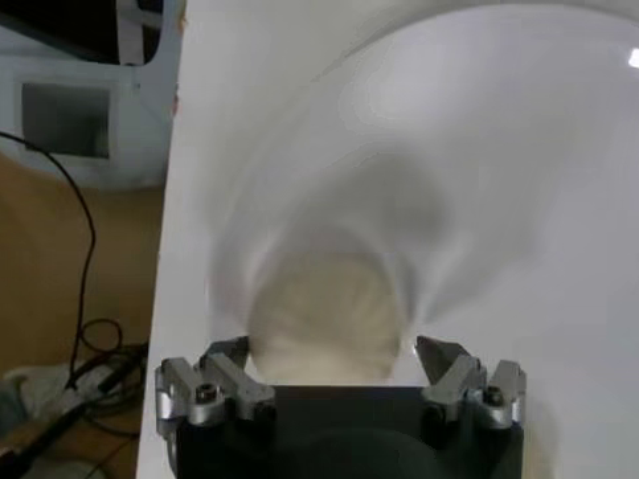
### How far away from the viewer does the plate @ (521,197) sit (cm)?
roughly 24.0 cm

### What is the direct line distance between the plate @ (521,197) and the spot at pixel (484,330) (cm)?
roughly 7.7 cm

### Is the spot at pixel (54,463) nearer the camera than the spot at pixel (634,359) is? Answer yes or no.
no

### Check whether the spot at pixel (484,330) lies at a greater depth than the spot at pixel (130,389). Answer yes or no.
no

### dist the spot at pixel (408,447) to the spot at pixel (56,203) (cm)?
roughly 108.6 cm

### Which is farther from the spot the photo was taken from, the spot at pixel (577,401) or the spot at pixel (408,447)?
the spot at pixel (577,401)

